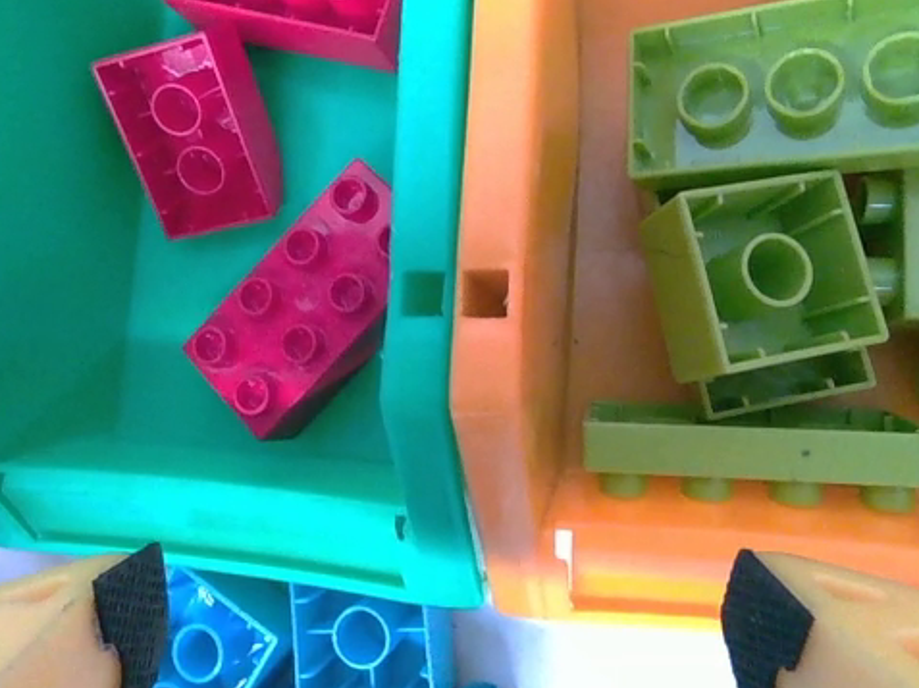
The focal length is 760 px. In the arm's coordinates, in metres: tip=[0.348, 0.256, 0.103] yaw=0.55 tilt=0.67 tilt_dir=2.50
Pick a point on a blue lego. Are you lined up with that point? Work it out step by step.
Blue lego: at (370, 654)
Going straight down, the gripper lands at: (499, 548)
Error right in the picture ≈ -0.036 m
Error up in the picture ≈ -0.028 m
Picture right, in the arm's axes = (cos(yaw), sin(yaw)) = (cos(0.55), sin(0.55)) = (0.853, 0.523)
Picture up, in the arm's axes = (-sin(yaw), cos(yaw)) = (-0.523, 0.853)
Move = error right × picture right + error up × picture up = -0.036 × (0.853, 0.523) + (-0.028) × (-0.523, 0.853) = (-0.016, -0.043) m
Target = tip + move = (0.348, 0.256) + (-0.016, -0.043) = (0.332, 0.213) m
Distance to move = √((-0.016)² + (-0.043)²) = 0.046 m
Lined up (within 0.02 m)? 0.046 ≥ 0.02, so no
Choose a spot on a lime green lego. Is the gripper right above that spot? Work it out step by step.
Lime green lego: at (885, 76)
Going straight down, the gripper lands at: (499, 548)
Error right in the picture ≈ 0.068 m
Error up in the picture ≈ 0.083 m
Picture right, in the arm's axes = (cos(yaw), sin(yaw)) = (cos(0.55), sin(0.55)) = (0.853, 0.523)
Picture up, in the arm's axes = (-sin(yaw), cos(yaw)) = (-0.523, 0.853)
Move = error right × picture right + error up × picture up = 0.068 × (0.853, 0.523) + 0.083 × (-0.523, 0.853) = (0.015, 0.106) m
Target = tip + move = (0.348, 0.256) + (0.015, 0.106) = (0.363, 0.362) m
Distance to move = √(0.015² + 0.106²) = 0.107 m
Lined up (within 0.02 m)? 0.107 ≥ 0.02, so no
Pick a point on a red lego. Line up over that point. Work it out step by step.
Red lego: at (297, 326)
Going straight down, the gripper lands at: (499, 548)
Error right in the picture ≈ -0.052 m
Error up in the picture ≈ 0.044 m
Picture right, in the arm's axes = (cos(yaw), sin(yaw)) = (cos(0.55), sin(0.55)) = (0.853, 0.523)
Picture up, in the arm's axes = (-sin(yaw), cos(yaw)) = (-0.523, 0.853)
Move = error right × picture right + error up × picture up = -0.052 × (0.853, 0.523) + 0.044 × (-0.523, 0.853) = (-0.067, 0.010) m
Target = tip + move = (0.348, 0.256) + (-0.067, 0.010) = (0.281, 0.266) m
Distance to move = √((-0.067)² + 0.010²) = 0.068 m
Lined up before moving (within 0.02 m)? 0.068 ≥ 0.02, so no
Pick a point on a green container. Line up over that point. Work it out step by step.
Green container: at (10, 307)
Going straight down, the gripper lands at: (499, 548)
Error right in the picture ≈ -0.112 m
Error up in the picture ≈ 0.047 m
Picture right, in the arm's axes = (cos(yaw), sin(yaw)) = (cos(0.55), sin(0.55)) = (0.853, 0.523)
Picture up, in the arm's axes = (-sin(yaw), cos(yaw)) = (-0.523, 0.853)
Move = error right × picture right + error up × picture up = -0.112 × (0.853, 0.523) + 0.047 × (-0.523, 0.853) = (-0.120, -0.018) m
Target = tip + move = (0.348, 0.256) + (-0.120, -0.018) = (0.228, 0.238) m
Distance to move = √((-0.120)² + (-0.018)²) = 0.121 m
Lined up before moving (within 0.02 m)? 0.121 ≥ 0.02, so no
